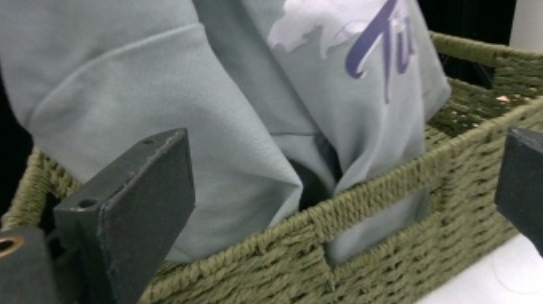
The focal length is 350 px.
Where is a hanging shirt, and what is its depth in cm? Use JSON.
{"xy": [218, 74], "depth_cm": 14.3}
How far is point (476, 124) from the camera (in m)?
0.34
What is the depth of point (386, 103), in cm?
16.3
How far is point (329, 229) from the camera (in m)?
0.17
